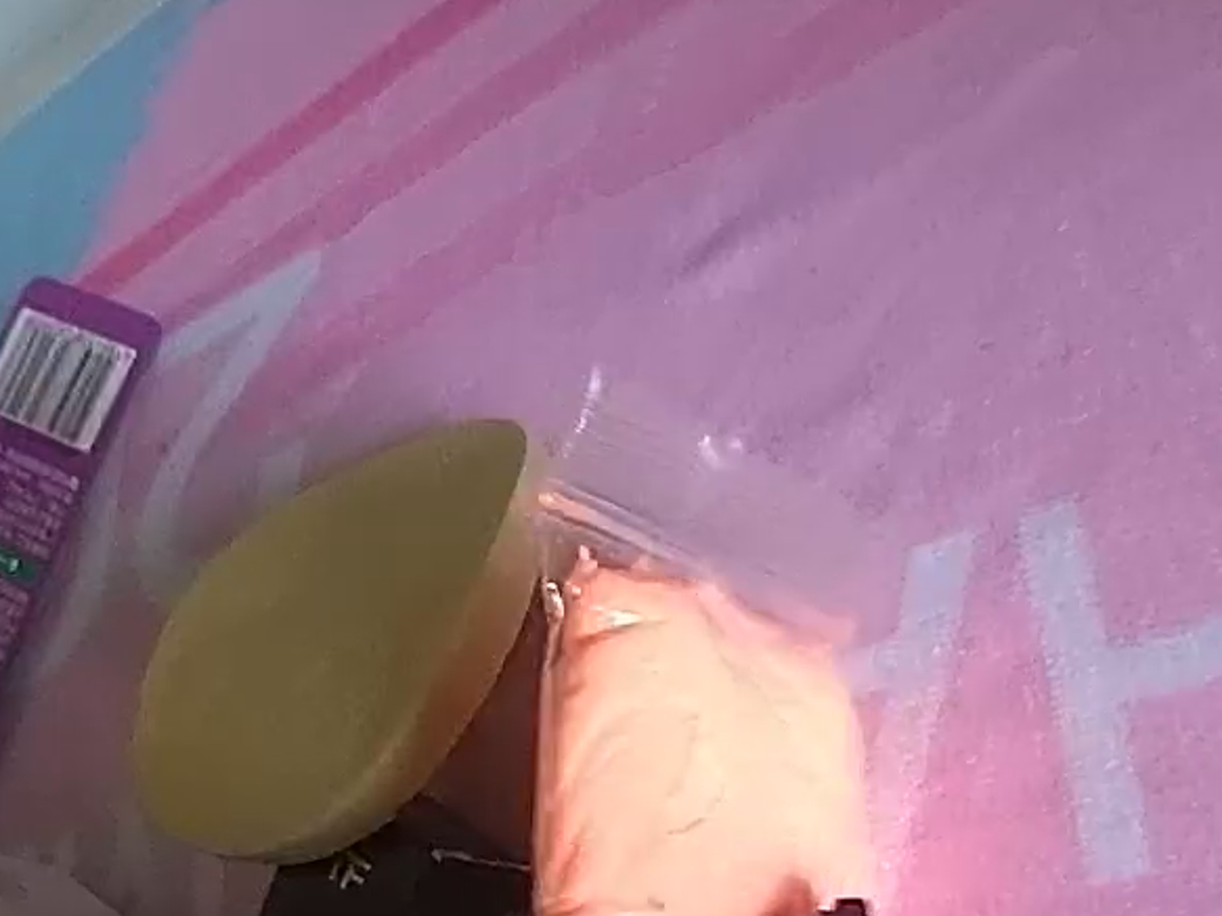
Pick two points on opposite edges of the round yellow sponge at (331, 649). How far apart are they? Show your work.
Actual size ≈ 6.9 cm
Endpoints: (201, 846), (483, 422)
Apparent size = √((483 − 201)² + (846 − 422)²) = 509 px
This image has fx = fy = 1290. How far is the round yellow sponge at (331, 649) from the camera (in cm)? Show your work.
Distance = focal length × actual size / apparent size = 1290 × 6.9 / 509 = 17.5 cm
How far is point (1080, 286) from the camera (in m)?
0.16
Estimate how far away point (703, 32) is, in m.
0.21
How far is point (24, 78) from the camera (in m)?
0.37
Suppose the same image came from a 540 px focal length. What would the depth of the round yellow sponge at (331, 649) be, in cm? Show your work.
Distance = focal length × actual size / apparent size = 540 × 6.9 / 509 = 7.3 cm
